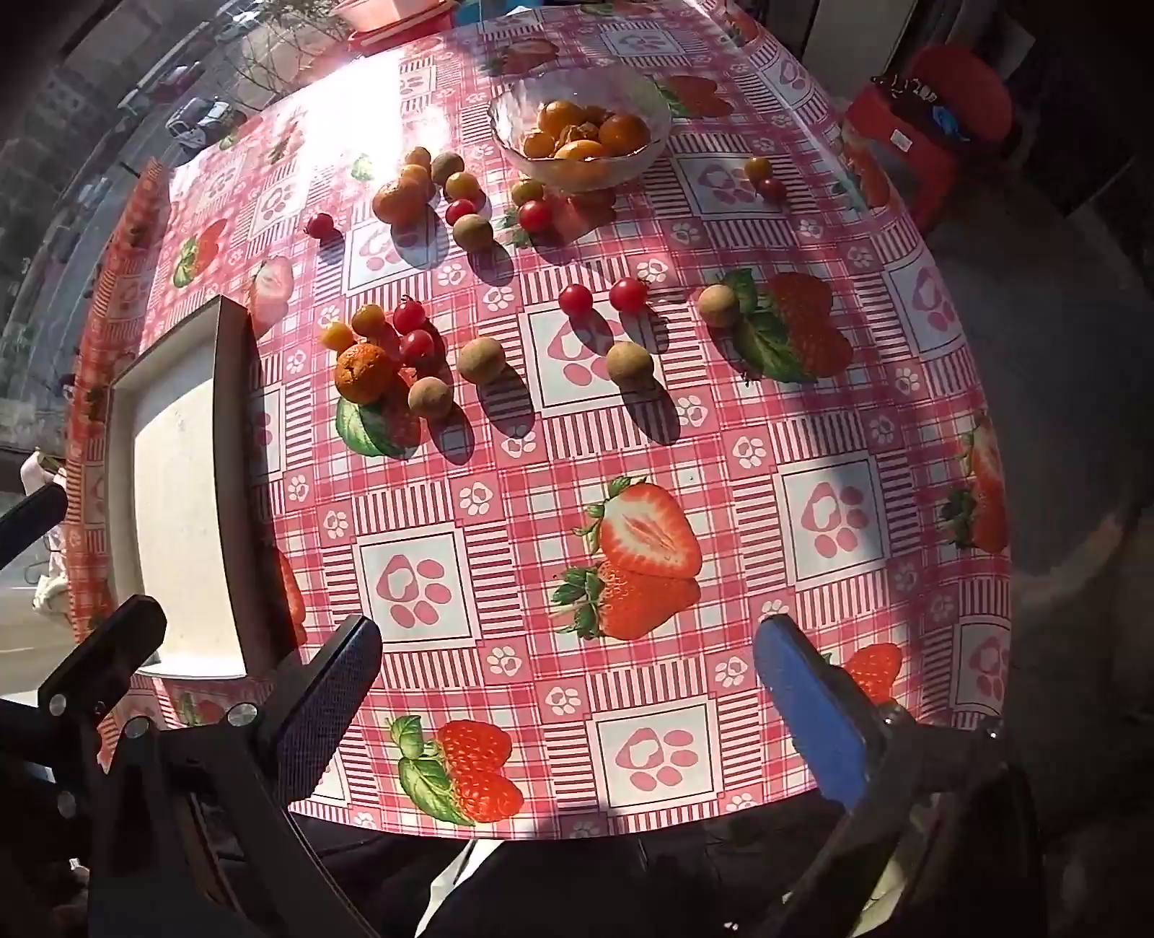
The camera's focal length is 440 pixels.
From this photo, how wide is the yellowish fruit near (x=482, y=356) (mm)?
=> About 28 mm, judging by the image.
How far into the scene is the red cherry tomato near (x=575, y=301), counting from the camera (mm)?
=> It's 239 mm away.
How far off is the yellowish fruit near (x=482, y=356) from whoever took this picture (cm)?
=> Roughly 23.2 cm from the viewpoint.
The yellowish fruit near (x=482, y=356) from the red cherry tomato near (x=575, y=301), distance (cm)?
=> Somewhere around 6.3 cm.
